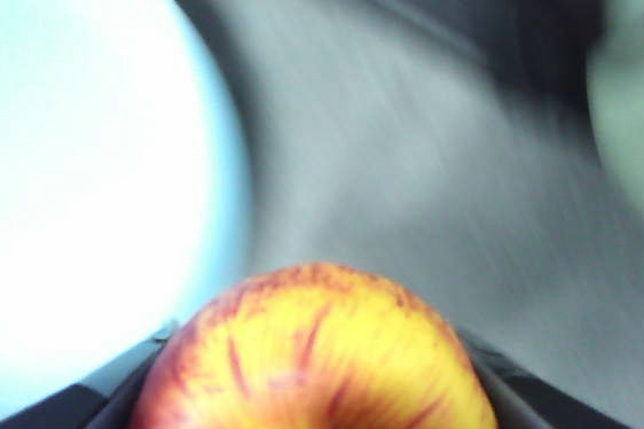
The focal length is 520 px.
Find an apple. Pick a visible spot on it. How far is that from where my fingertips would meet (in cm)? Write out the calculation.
Where the fingertips would meet: pixel (311, 336), depth: about 13.4 cm
Apple: pixel (316, 365), depth: about 7.9 cm
Forward = object depth - fingertip depth = 7.9 - 13.4 = -5.5 cm
Right of the fingertips: about 0.1 cm
Down from the fingertips: about -0.6 cm
Distance = sqrt(forward^2 + right^2 + down^2) = sqrt((-5.5)^2 + 0.1^2 + (-0.6)^2) = 5.5 cm
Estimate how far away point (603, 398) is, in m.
0.195
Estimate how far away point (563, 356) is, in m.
0.196
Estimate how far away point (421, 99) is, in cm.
19.9
